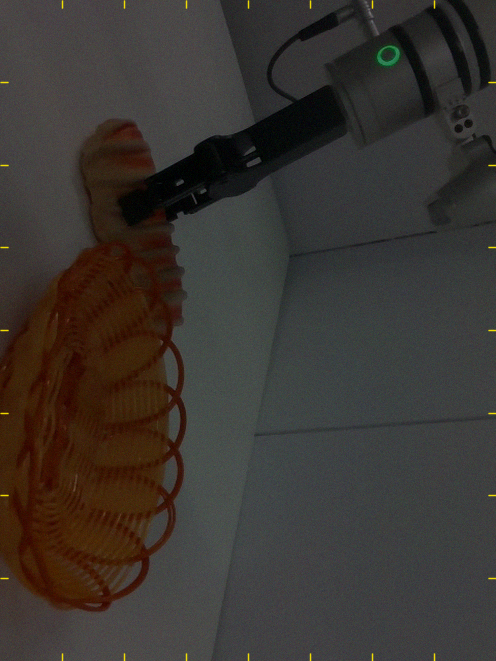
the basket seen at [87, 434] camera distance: 36.3cm
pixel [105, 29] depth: 47.1cm
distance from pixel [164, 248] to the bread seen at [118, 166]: 6.1cm
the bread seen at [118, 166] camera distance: 39.7cm
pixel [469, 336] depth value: 73.5cm
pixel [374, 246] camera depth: 97.1cm
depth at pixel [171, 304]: 43.1cm
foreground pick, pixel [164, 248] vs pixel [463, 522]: pixel [164, 248]
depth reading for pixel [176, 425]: 50.2cm
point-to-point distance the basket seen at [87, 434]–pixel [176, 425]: 14.5cm
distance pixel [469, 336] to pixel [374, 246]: 28.1cm
